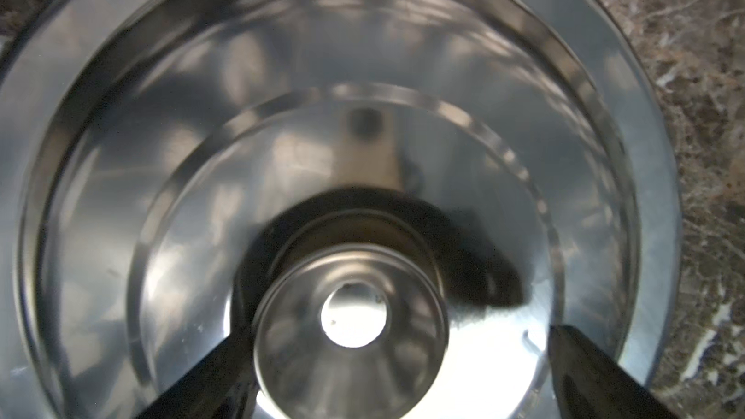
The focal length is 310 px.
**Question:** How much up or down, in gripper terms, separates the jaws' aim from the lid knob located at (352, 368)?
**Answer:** 1.0 centimetres down

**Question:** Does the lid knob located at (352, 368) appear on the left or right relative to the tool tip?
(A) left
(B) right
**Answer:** A

